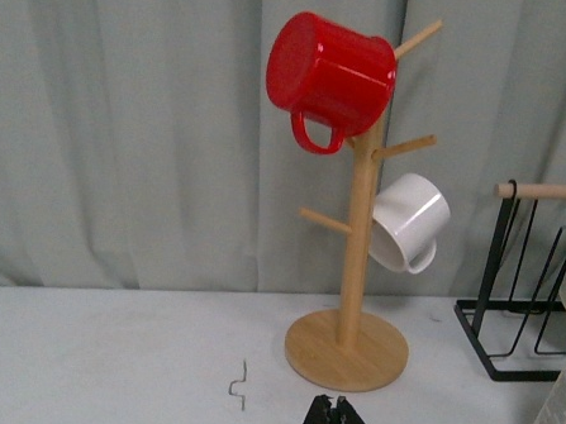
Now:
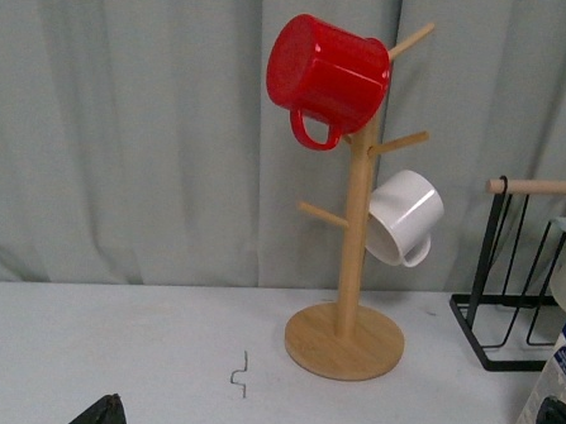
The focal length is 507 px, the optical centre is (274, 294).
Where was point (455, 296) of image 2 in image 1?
[460, 302]
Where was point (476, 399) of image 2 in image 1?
[483, 411]
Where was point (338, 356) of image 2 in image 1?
[340, 366]
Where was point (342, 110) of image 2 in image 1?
[345, 113]
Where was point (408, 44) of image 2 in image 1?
[415, 43]
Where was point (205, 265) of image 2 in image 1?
[203, 270]
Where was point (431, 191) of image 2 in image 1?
[437, 195]
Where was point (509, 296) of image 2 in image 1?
[516, 302]
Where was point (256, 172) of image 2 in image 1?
[255, 175]
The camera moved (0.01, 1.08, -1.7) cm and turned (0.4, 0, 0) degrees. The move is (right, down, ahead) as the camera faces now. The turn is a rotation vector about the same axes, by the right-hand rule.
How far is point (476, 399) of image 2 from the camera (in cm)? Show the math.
Same point in image 1: (483, 411)
Lens distortion: small
Corrected for the turn = (483, 411) rotated by (-0.4, 0, 0) degrees = (483, 415)
Parallax in y = 415 - 399 = 16 px
Pixels from centre = 415 - 294 = 121 px
Depth = (focal length × move down - pixels from centre × move ahead) / parallax = (507 × 1.08 - 121 × (-1.7)) / 16 = (547.56 - (-205.7)) / 16 = 753.26 / 16 = 47.1 cm
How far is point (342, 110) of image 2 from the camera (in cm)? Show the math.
Same point in image 1: (345, 113)
Lens distortion: small
Corrected for the turn = (345, 113) rotated by (-0.4, 0, 0) degrees = (345, 117)
Parallax in y = 117 - 110 = 7 px, too small to triangulate
Depth by eye ≈ 37.7 cm
